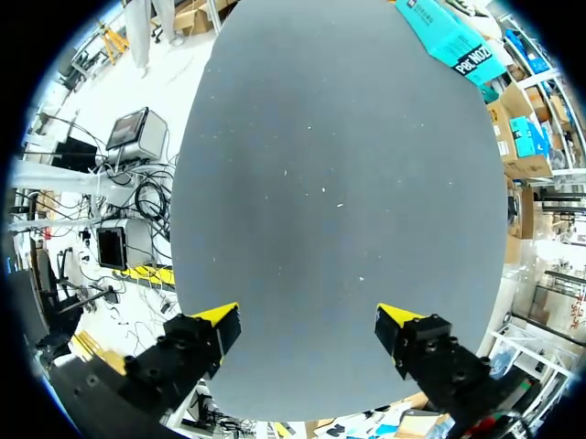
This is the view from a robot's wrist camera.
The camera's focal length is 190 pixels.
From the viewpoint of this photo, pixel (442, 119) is 24.3 centimetres away.
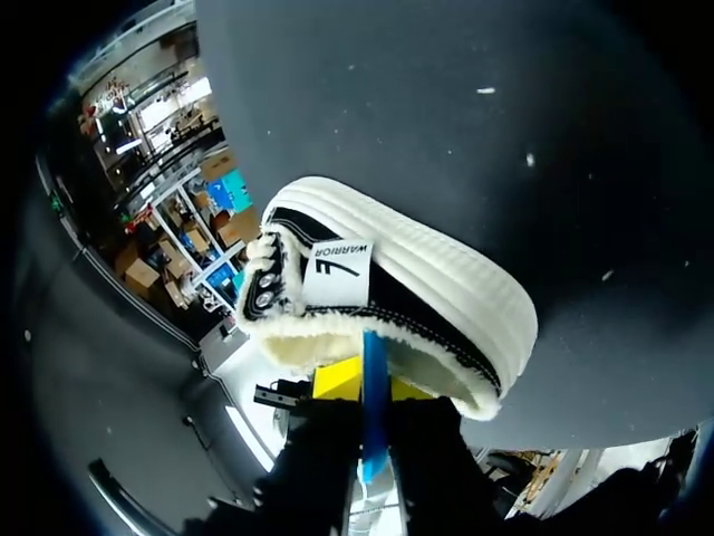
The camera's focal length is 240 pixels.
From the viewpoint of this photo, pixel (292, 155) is 18.2 centimetres away.
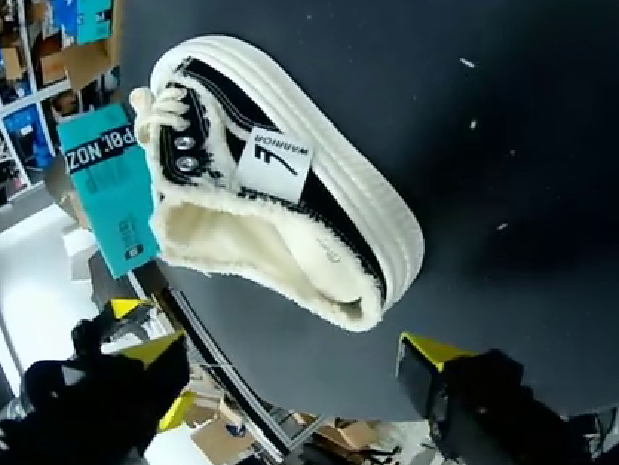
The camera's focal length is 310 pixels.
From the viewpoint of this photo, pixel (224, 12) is 19.7 centimetres away.
